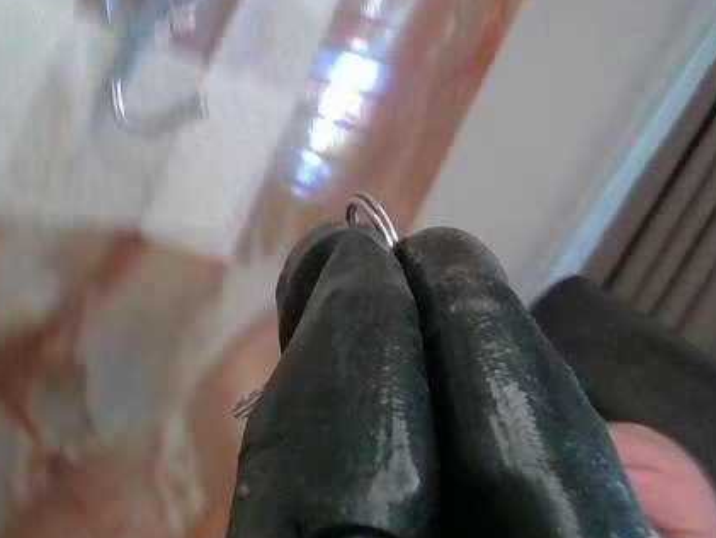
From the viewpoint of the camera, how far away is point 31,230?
0.370ft

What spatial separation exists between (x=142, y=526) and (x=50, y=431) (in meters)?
0.073

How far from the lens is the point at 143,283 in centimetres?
14.8

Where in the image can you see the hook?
(118, 99)

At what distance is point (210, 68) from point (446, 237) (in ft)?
0.216

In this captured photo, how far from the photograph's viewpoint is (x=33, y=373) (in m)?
0.132

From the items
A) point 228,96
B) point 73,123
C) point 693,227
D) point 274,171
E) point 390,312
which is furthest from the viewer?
point 693,227

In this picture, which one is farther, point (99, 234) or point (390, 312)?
point (99, 234)

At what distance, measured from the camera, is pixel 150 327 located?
15.8 cm

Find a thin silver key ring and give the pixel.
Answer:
(371, 213)

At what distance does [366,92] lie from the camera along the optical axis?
198 millimetres

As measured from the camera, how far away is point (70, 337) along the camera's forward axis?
5.35 inches

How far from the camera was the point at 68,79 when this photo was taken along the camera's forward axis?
4.10 inches

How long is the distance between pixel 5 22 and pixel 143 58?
2.8 cm

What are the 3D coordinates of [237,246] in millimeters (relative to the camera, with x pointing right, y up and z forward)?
(-31, 6, 174)

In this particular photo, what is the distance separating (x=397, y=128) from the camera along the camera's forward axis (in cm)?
23.0

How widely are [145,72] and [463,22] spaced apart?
15.4 cm

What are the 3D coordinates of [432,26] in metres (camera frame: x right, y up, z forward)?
(0.024, 0.078, 0.216)
